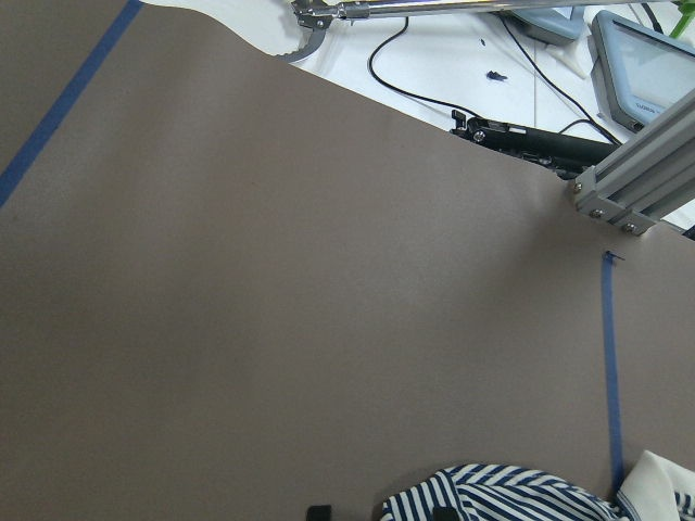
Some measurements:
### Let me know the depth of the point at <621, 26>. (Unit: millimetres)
775 millimetres

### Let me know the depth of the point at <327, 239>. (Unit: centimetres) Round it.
33 centimetres

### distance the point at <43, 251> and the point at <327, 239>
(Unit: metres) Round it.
0.16 metres

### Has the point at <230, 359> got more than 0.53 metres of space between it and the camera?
no

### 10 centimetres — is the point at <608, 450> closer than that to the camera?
no

